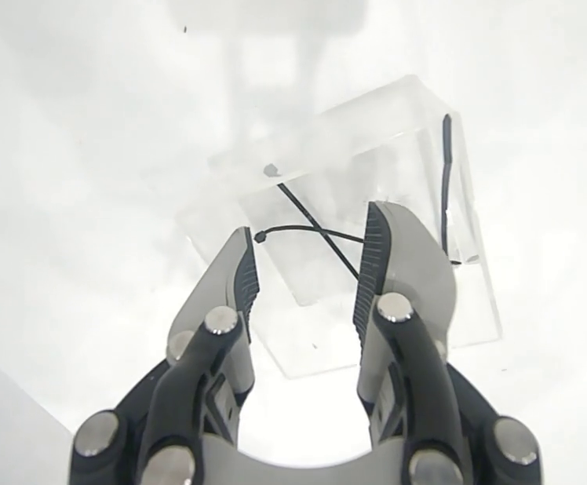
Prompt: What's the distance to pixel (109,394) from the camera position?
Response: 26 cm

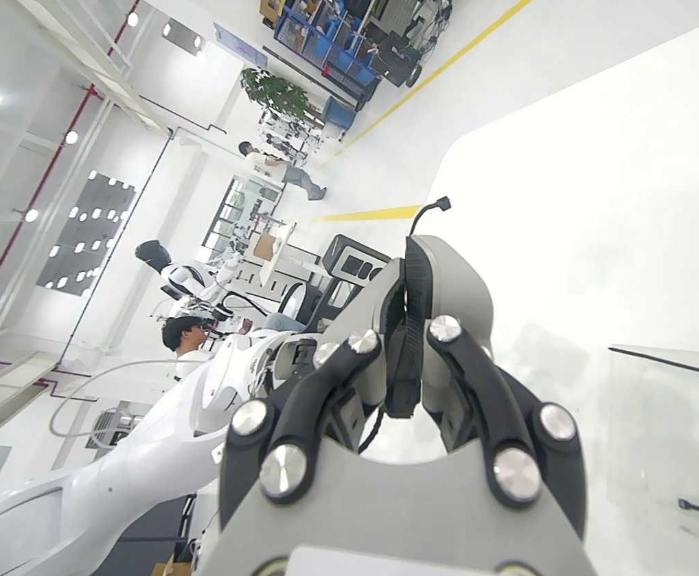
Prompt: What's the distance to pixel (588,86) from the camera position?
Response: 30 cm

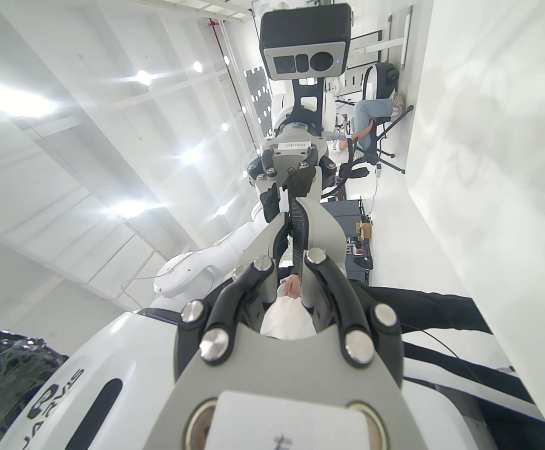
Prompt: What's the distance to pixel (505,262) from the camera position?
Response: 18 cm

